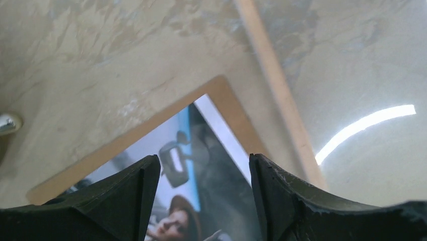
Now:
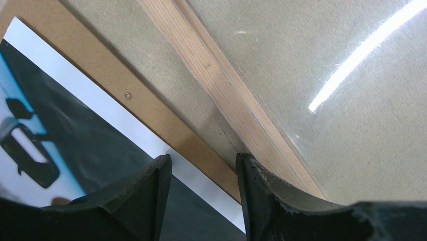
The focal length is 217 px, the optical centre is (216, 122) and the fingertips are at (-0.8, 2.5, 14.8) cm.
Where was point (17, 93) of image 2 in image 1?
[186, 129]
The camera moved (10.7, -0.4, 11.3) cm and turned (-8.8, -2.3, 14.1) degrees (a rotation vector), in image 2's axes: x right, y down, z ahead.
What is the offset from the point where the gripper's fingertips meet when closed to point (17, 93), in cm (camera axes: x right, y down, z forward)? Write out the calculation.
Match in image 1: (186, 129)
Lens distortion: small
Corrected for the turn = (186, 129) rotated by (8.8, 2.3, -14.1) degrees = (193, 102)
Disparity in x = 193 - 17 = 176 px
Pixels from centre = 193 - 216 = -23 px
Depth = (focal length · move right - pixels from centre · move ahead) / disparity = (217 · 10.7 - (-23) · 11.3) / 176 = (2321.9 - (-259.9)) / 176 = 2581.8 / 176 = 14.7 cm
Right of the camera ≈ -13.7 cm
Down from the camera ≈ -2.0 cm
Offset = (right, down, depth) - fingertips = (-13.7, -2.0, 14.7) - (-0.8, 2.5, 14.8) = (-12.9, -4.5, -0.1) cm
Between the fingers? no
